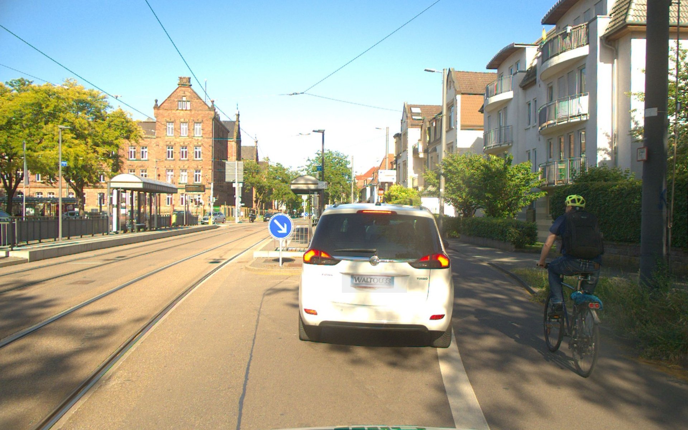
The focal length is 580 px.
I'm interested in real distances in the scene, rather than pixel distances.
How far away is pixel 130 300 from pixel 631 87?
21.5m

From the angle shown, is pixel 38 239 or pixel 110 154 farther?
pixel 110 154

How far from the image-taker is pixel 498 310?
32.0 ft

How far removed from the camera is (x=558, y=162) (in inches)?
1143

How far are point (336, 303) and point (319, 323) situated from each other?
274 mm

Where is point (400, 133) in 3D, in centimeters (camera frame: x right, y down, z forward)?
(654, -965, 7513)

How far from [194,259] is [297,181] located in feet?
43.8

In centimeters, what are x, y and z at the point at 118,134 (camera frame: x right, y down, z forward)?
(-2238, -712, 5610)

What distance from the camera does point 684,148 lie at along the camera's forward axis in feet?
60.2

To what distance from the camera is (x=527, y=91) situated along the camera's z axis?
34.4 meters

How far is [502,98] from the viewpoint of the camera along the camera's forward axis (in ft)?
118

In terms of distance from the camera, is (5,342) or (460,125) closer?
(5,342)

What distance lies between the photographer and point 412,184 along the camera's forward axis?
220ft

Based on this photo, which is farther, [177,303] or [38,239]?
[38,239]

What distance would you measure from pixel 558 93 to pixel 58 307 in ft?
85.1

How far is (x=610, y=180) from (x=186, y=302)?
43.2 ft

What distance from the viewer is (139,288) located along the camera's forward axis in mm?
11584

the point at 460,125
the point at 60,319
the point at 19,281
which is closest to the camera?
the point at 60,319

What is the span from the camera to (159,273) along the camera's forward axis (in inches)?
562

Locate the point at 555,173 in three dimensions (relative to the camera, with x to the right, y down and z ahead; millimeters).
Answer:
(9761, -1709, 27424)

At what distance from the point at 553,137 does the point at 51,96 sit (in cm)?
4497

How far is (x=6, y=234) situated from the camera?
18966 millimetres

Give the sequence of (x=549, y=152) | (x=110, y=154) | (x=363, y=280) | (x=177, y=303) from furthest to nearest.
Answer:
(x=110, y=154), (x=549, y=152), (x=177, y=303), (x=363, y=280)
